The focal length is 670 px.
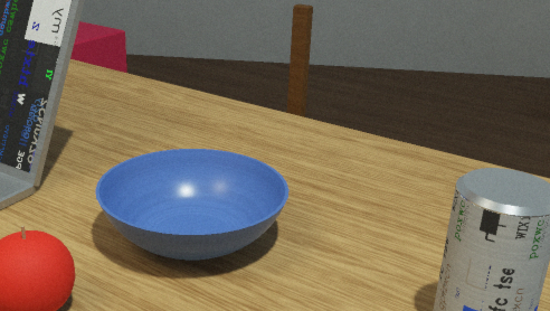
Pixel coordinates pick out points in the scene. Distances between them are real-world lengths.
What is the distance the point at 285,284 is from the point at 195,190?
15.6 cm

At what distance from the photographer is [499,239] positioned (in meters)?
0.435

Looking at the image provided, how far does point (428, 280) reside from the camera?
1.862 feet

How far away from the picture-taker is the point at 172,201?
64.7cm

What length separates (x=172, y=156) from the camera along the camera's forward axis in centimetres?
65.9

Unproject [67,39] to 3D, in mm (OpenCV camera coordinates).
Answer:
(-207, -116, 660)

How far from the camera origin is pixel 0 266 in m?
0.453

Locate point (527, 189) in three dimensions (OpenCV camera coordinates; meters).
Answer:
(0.162, 0.022, 0.452)

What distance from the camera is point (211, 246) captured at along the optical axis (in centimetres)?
52.8

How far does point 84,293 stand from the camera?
1.704 feet

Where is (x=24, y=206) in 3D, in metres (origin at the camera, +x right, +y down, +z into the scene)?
(-0.247, 0.050, 0.643)

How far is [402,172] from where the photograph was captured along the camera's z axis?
2.498 ft

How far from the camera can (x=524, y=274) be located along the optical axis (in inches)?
17.49
